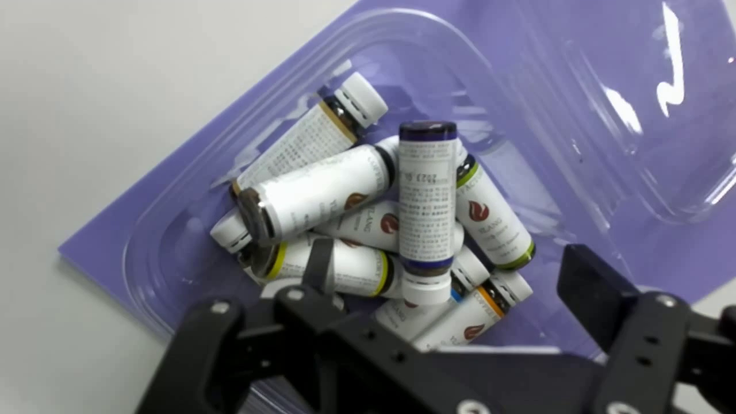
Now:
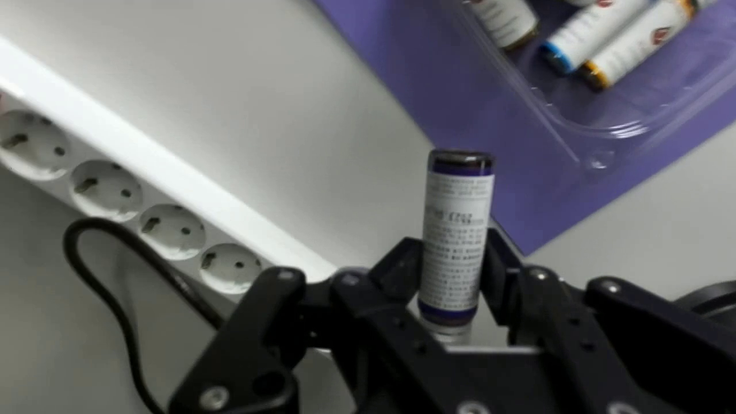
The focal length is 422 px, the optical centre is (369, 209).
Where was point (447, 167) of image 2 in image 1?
moved
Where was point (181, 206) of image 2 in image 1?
out of view
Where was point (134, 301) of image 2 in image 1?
out of view
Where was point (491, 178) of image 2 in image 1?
moved
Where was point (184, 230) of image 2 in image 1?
out of view
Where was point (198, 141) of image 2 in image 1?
out of view
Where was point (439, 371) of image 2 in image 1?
on the gripper
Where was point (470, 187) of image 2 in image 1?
moved
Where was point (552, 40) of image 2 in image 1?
hidden
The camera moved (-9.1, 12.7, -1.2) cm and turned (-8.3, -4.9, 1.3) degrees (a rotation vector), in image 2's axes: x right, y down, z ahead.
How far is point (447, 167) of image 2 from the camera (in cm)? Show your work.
In image 1: it moved, so can't triangulate
Estimated depth ≈ 14.7 cm
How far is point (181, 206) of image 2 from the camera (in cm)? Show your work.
In image 1: out of view, so can't triangulate
Estimated depth ≈ 25.8 cm
